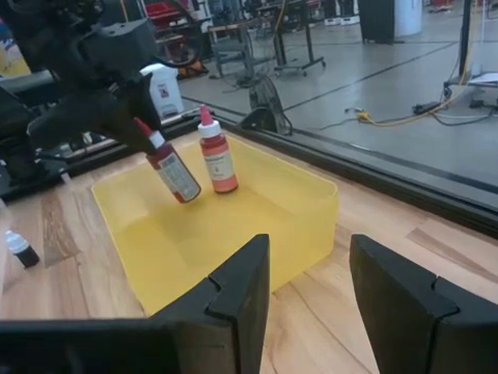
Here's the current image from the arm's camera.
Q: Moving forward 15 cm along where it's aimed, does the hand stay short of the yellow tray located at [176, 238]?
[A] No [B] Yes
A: B
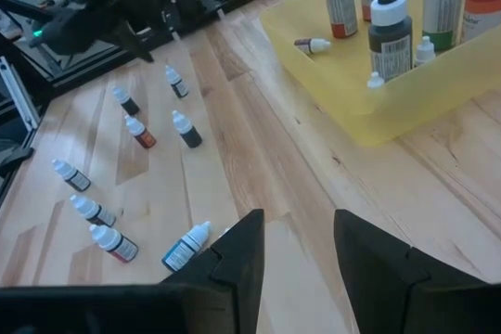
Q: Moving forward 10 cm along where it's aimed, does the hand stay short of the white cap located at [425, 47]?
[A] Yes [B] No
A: A
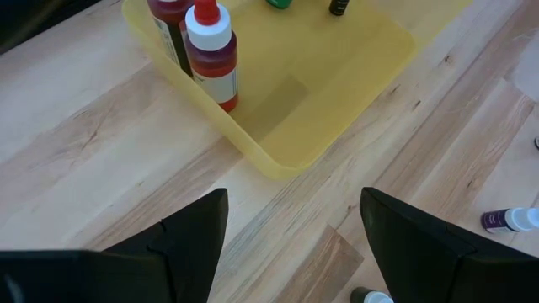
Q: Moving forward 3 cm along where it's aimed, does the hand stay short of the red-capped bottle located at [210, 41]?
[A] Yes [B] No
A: A
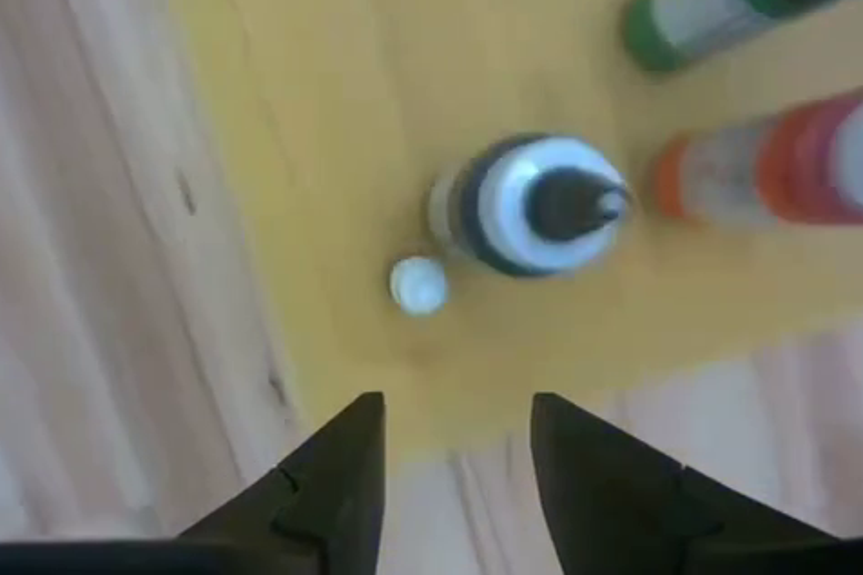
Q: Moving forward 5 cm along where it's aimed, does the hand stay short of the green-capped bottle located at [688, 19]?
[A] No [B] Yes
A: B
